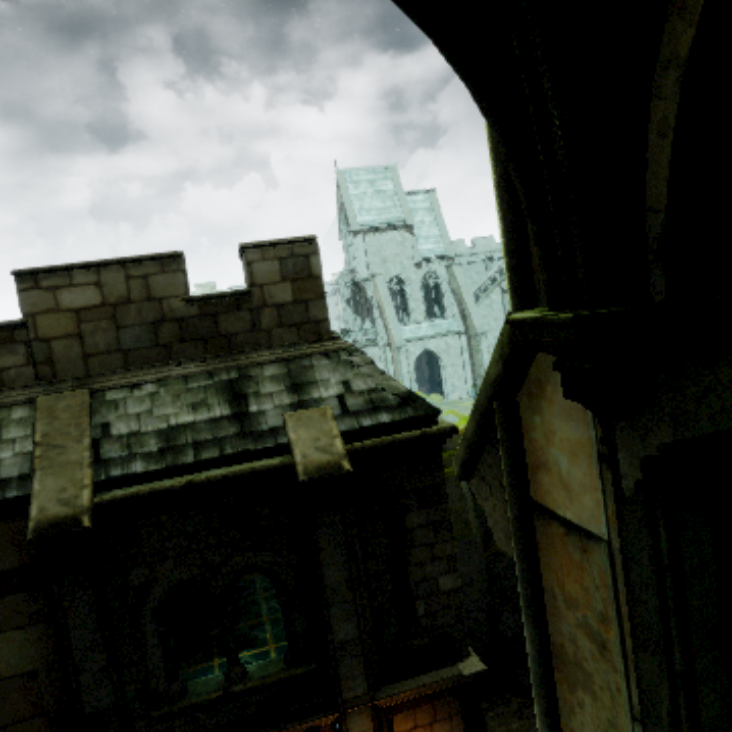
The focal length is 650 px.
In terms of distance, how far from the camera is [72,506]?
31.5 feet

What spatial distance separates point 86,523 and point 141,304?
148 inches

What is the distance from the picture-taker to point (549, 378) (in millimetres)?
2369

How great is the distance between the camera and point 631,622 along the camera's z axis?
2.06 meters

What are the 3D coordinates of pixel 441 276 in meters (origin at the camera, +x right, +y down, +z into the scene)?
(6.70, -7.92, 56.57)

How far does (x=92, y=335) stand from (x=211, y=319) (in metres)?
1.94

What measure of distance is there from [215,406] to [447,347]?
46.6m

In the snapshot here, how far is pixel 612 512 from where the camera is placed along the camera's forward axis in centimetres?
212

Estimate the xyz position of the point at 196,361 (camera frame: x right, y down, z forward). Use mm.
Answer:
(-2928, -91, 11502)

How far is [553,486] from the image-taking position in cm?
248

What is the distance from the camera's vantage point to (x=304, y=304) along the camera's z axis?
11.9 metres

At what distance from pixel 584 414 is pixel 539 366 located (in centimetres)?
31

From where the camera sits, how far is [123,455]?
10.4 metres

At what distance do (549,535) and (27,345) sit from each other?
413 inches

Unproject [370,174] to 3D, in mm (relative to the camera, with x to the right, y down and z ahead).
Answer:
(470, -16747, 56287)

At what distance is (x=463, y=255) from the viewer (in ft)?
197

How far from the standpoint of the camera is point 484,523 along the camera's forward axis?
66.8 ft

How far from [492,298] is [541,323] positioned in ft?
191
